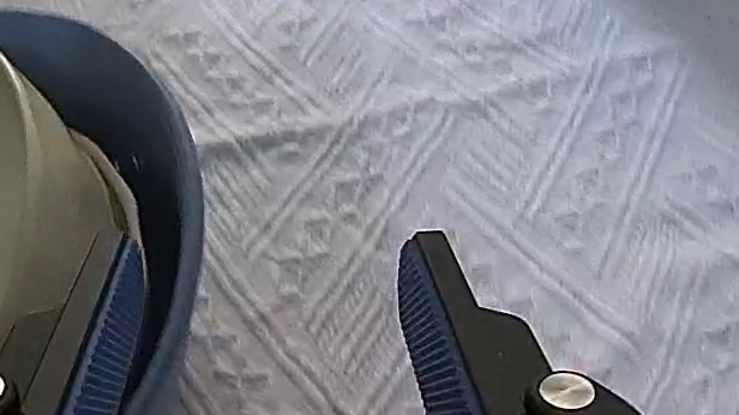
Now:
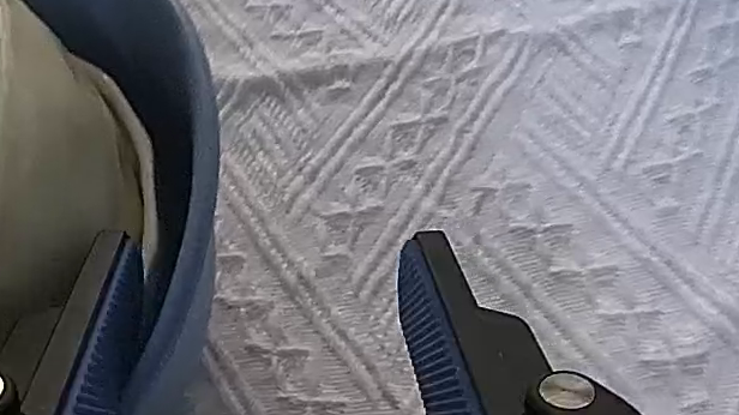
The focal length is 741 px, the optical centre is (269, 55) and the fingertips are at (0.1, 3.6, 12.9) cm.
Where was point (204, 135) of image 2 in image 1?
[189, 187]
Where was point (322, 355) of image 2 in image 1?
[279, 378]
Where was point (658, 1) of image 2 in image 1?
[568, 71]
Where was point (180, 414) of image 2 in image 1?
out of view
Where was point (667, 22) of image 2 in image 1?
[575, 89]
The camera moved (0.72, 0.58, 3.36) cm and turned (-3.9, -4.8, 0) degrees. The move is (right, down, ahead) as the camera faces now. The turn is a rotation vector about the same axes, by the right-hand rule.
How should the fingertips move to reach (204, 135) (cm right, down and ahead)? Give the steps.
Same point in image 1: (189, 187)
Lens distortion: small
With the camera's turn undone = (189, 187) rotated by (3.9, 4.8, 0) degrees = (252, 135)
Disparity in x = 252 - 204 = 48 px
Pixels from centre = 252 - 269 = -17 px
Depth = (focal length × move right - pixels from centre × move ahead) / disparity = (741 × 0.72 - (-17) × 3.36) / 48 = (533.52 - (-57.12)) / 48 = 590.64 / 48 = 12.3 cm
Right of the camera = (x - centre x) × depth / focal length = (204 - 269) × 12.3 / 741 = -1.1 cm
Down from the camera = (y - centre y) × depth / focal length = (135 - 55) × 12.3 / 741 = 1.3 cm
From the fingertips = (right, down, depth) - fingertips = (-1.1, 1.3, 12.3) - (0.1, 3.6, 12.9) = (-1.2, -2.3, -0.6) cm
Between the fingers? no
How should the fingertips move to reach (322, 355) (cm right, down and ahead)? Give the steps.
Same point in image 1: (279, 378)
Lens distortion: too large to triangulate
Depth by eye ≈ 17.6 cm
Right of the camera ≈ 1.3 cm
Down from the camera ≈ 7.6 cm
From the fingertips = (right, down, depth) - fingertips = (1.3, 7.6, 17.6) - (0.1, 3.6, 12.9) = (1.2, 4.0, 4.7) cm
Between the fingers? no
